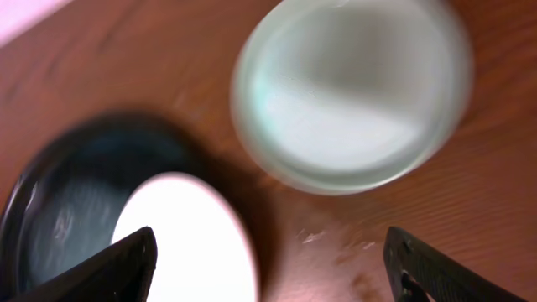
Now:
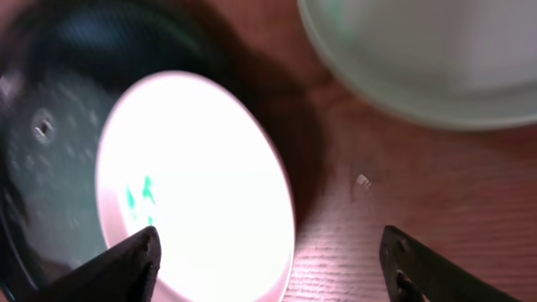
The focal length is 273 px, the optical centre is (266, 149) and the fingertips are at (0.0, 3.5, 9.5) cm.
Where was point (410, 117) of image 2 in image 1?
[322, 189]
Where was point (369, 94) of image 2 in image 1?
[290, 179]
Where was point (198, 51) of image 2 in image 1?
[181, 159]
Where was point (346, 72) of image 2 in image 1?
[274, 166]
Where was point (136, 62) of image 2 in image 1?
[138, 169]
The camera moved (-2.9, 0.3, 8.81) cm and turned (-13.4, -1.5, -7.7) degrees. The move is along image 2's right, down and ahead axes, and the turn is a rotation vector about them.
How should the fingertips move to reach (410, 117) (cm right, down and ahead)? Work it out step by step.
In image 1: (322, 189)
Lens distortion: small
With the camera's turn undone = (322, 189) rotated by (13.4, 1.5, 7.7) degrees = (327, 133)
Shift in x = 327 - 410 = -83 px
Pixels from centre = 327 - 266 = 61 px
Depth = (focal length * move right - pixels from centre * move ahead) / shift = (273 * (-2.9) - 61 * 8.81) / (-83) = (-791.7 - 537.41) / (-83) = -1329.11 / (-83) = 16.0 cm
Right of the camera = (x - centre x) * depth / focal length = (410 - 266) * 16.0 / 273 = 8.4 cm
Down from the camera = (y - centre y) * depth / focal length = (117 - 149) * 16.0 / 273 = -1.9 cm
From the fingertips = (right, down, depth) - fingertips = (8.4, -1.9, 16.0) - (0.0, 3.5, 9.5) = (8.4, -5.4, 6.5) cm
Would the fingertips close on that exact spot? no
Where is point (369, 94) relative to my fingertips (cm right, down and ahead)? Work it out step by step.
In image 1: (290, 179)
Lens distortion: small
With the camera's turn undone = (290, 179) rotated by (13.4, 1.5, 7.7) degrees = (297, 118)
Shift in x = 297 - 369 = -72 px
Pixels from centre = 297 - 266 = 31 px
Depth = (focal length * move right - pixels from centre * move ahead) / shift = (273 * (-2.9) - 31 * 8.81) / (-72) = (-791.7 - 273.11) / (-72) = -1064.81 / (-72) = 14.8 cm
Right of the camera = (x - centre x) * depth / focal length = (369 - 266) * 14.8 / 273 = 5.6 cm
Down from the camera = (y - centre y) * depth / focal length = (94 - 149) * 14.8 / 273 = -3.0 cm
From the fingertips = (right, down, depth) - fingertips = (5.6, -3.0, 14.8) - (0.0, 3.5, 9.5) = (5.6, -6.5, 5.3) cm
Would the fingertips close on that exact spot? no
